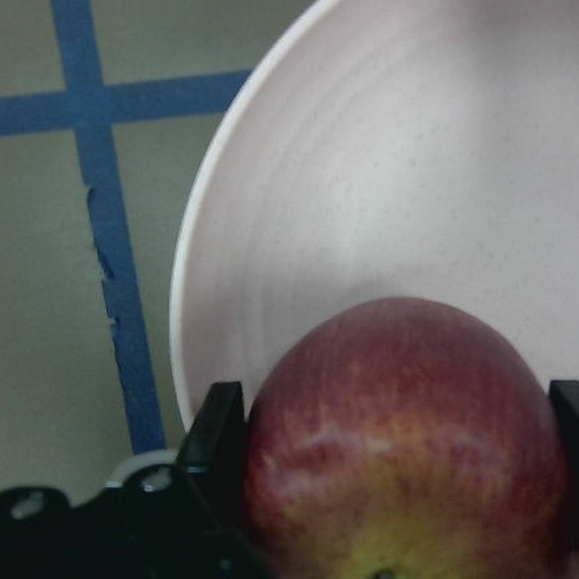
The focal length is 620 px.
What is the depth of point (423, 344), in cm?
12.8
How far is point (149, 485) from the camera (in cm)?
10.2
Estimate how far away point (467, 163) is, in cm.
16.4
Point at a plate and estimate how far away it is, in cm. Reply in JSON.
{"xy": [509, 132], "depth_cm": 16.2}
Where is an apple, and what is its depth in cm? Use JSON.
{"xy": [406, 453], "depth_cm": 11.1}
